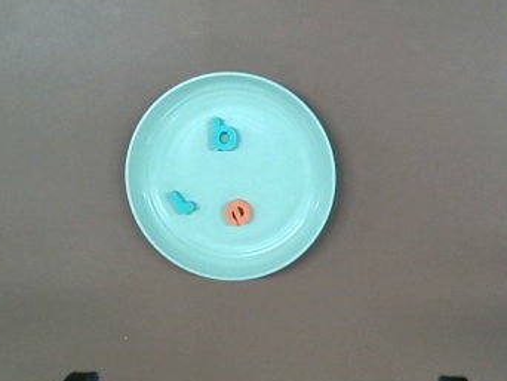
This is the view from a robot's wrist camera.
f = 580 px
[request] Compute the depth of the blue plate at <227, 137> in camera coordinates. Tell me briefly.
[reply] From the viewpoint of this photo, the blue plate at <227, 137> is 55.3 centimeters away.
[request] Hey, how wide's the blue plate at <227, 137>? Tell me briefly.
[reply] The blue plate at <227, 137> is roughly 19.9 centimeters across.
